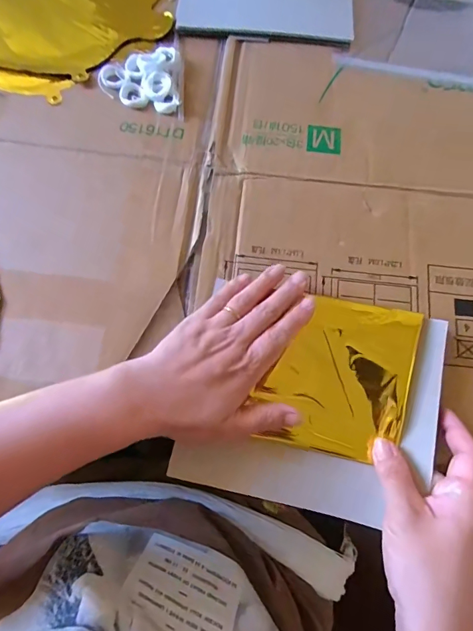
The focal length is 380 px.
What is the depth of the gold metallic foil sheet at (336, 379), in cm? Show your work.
Opposite edges: (349, 301), (319, 451)
Real span ≈ 12.2 cm
Span in the image = √((349 - 319)² + (451 - 301)²) = 153 px
Distance = focal length × real span / span in the image = 380 × 12.2 / 153 = 30.3 cm
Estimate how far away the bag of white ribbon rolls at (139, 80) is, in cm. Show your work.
Opposite edges: (97, 80), (180, 80)
Real span ≈ 8.5 cm
Span in the image = 180 - 97 = 83 px
Distance = focal length × real span / span in the image = 380 × 8.5 / 83 = 38.9 cm
